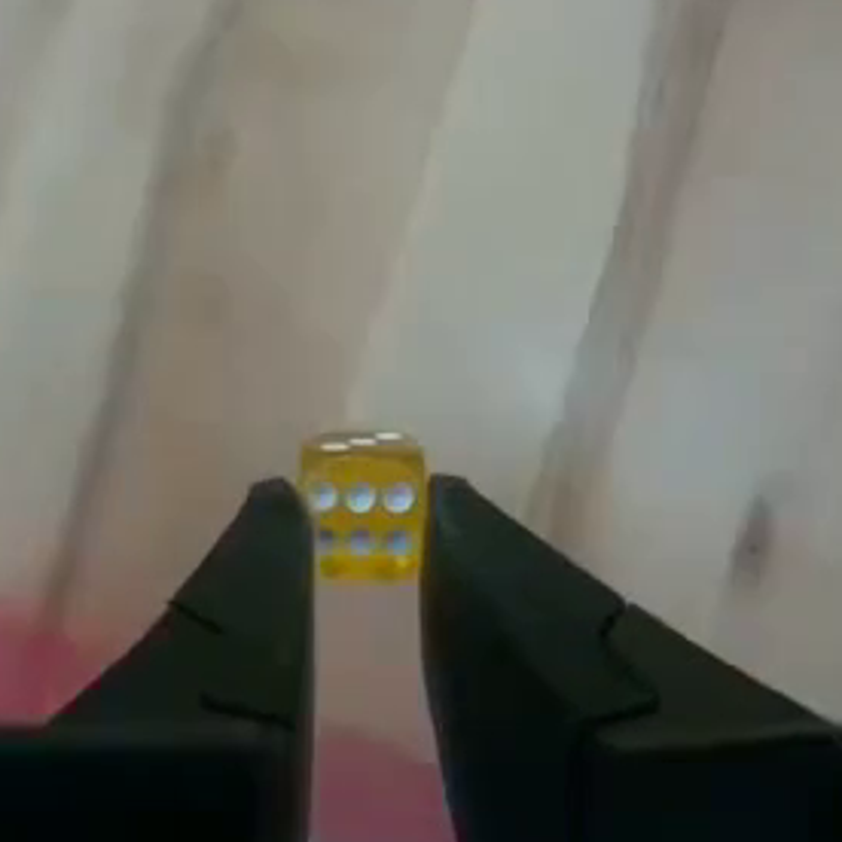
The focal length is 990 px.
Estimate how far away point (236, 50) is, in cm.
21.7
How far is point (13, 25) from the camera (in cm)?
22.0
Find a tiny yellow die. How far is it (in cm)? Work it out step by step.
Position in the image: (364, 489)
Edge pixels: (309, 506), (425, 506)
Span in pixels = 425 - 309 = 116 px
Actual span ~ 1.2 cm
Depth = focal length * actual span / span in pixels = 990 * 1.2 / 116 = 10.2 cm
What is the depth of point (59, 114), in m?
0.218
